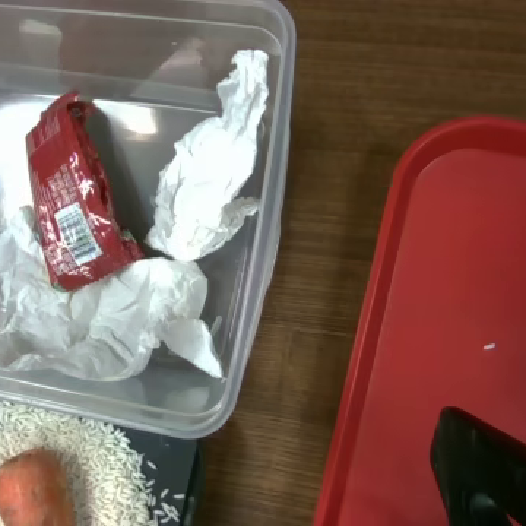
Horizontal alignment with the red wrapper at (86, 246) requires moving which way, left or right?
Left.
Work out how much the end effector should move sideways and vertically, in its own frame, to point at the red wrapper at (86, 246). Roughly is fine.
Left: 7 centimetres; down: 3 centimetres.
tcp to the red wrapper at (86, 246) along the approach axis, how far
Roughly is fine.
About 17 centimetres.
